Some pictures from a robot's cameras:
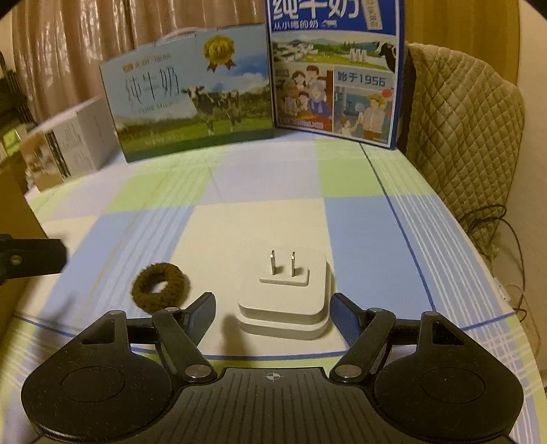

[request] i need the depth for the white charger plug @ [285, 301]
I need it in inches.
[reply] 6.1 inches
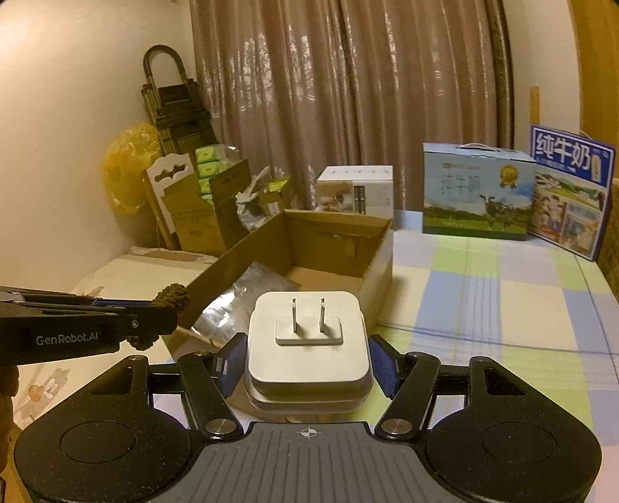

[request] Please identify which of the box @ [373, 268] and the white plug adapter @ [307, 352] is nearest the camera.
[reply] the white plug adapter
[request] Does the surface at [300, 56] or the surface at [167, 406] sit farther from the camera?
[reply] the surface at [300, 56]
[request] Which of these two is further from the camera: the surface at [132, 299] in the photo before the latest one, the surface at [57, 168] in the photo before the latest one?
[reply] the surface at [57, 168] in the photo before the latest one
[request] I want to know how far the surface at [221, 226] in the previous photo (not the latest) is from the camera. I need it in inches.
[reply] 10.1 inches
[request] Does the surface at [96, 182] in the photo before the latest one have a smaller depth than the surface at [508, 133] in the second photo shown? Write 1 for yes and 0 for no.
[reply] 1
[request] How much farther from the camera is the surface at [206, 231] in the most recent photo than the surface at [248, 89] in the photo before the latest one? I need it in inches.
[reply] 36.8 inches
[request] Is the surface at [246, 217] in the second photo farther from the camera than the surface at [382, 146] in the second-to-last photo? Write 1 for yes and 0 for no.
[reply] 1
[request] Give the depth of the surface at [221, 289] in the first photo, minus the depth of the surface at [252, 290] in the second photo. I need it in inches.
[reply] -7.9 inches
